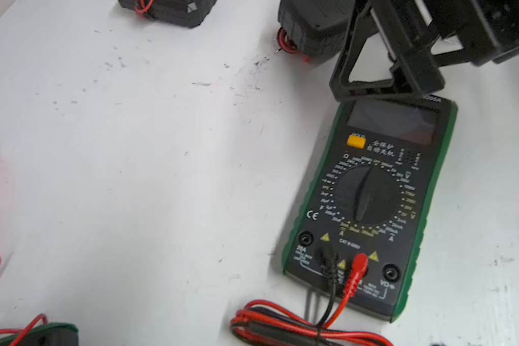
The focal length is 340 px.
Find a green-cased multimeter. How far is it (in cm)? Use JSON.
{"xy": [368, 201], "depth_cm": 23.1}
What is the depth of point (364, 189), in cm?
23.6
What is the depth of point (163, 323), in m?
0.240
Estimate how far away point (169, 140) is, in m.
0.328
